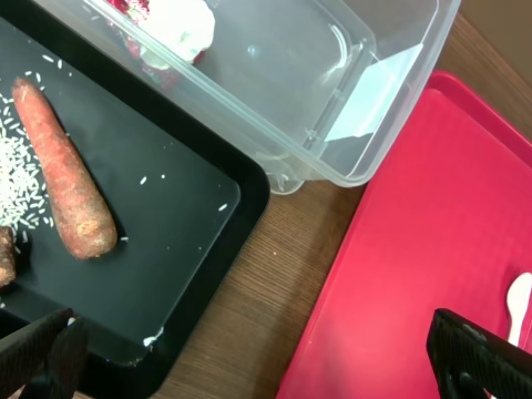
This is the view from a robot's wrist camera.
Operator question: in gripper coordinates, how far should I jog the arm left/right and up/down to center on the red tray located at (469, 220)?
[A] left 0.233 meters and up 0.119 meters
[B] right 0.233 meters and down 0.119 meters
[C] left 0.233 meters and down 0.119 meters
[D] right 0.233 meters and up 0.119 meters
B
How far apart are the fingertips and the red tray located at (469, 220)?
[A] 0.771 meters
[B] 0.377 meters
B
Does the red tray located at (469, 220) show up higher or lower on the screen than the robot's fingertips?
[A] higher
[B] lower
A
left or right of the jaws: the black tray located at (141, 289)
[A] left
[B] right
A
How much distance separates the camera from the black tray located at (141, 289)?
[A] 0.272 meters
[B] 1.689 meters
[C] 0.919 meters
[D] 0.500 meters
A
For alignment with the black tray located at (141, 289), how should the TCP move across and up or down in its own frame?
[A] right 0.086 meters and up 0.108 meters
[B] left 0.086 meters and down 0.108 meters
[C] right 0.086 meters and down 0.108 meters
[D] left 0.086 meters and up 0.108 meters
B
